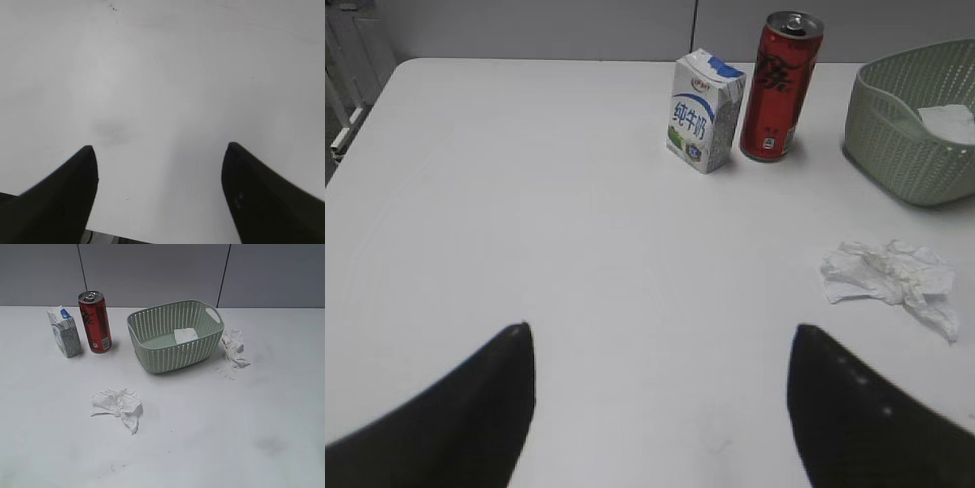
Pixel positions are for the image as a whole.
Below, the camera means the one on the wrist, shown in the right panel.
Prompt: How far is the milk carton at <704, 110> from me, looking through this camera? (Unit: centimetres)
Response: 46.4

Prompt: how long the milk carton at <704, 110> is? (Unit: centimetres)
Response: 11.1

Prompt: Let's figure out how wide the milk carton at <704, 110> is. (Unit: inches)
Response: 2.7

